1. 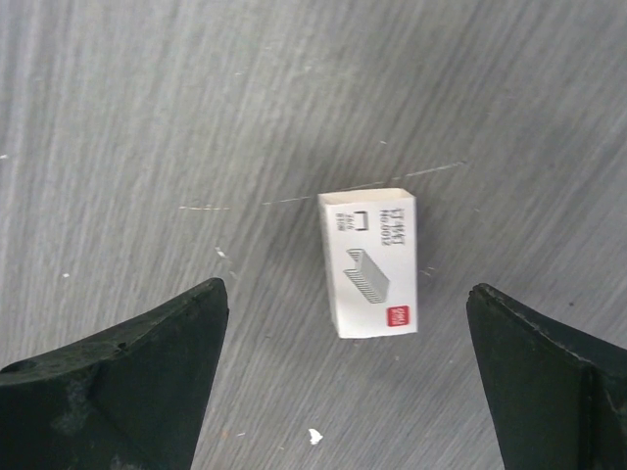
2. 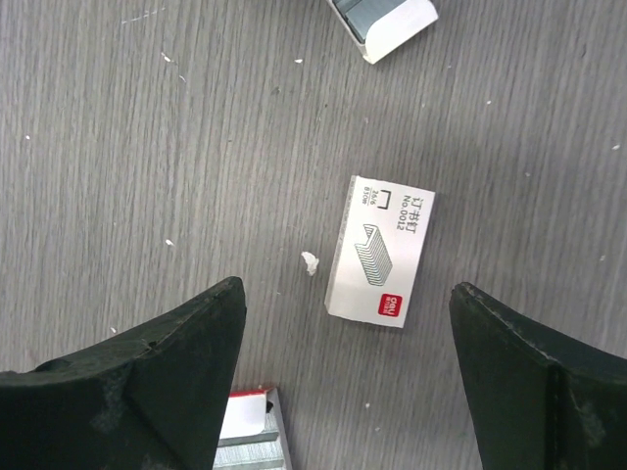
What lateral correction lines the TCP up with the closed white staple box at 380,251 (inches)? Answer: right by 0.5 inches
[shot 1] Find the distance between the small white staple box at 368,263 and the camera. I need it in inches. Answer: about 6.0 inches
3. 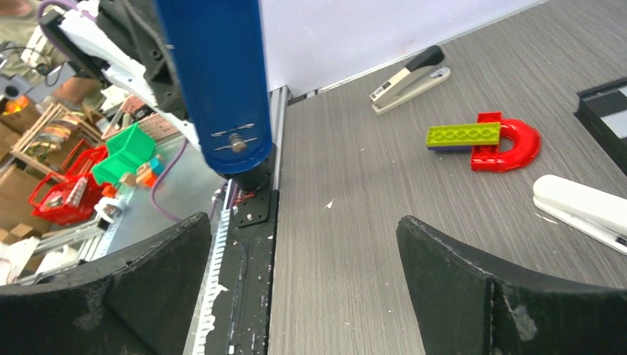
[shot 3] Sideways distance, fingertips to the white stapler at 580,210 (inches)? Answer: right by 11.2 inches
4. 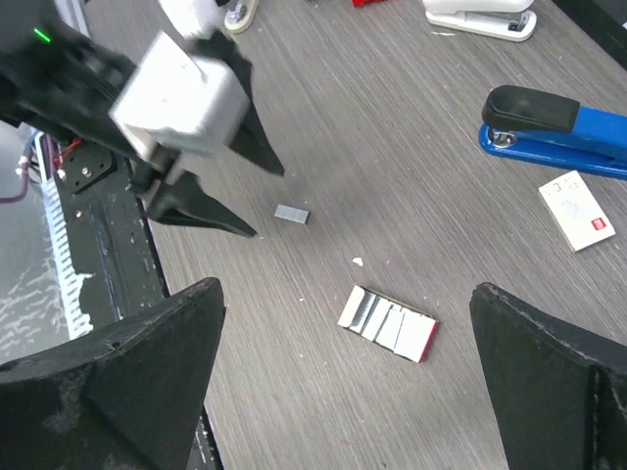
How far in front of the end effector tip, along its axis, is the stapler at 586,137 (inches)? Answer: about 6.5 inches
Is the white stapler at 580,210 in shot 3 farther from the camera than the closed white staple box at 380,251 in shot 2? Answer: yes
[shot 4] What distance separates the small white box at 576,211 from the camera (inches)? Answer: about 12.4 inches
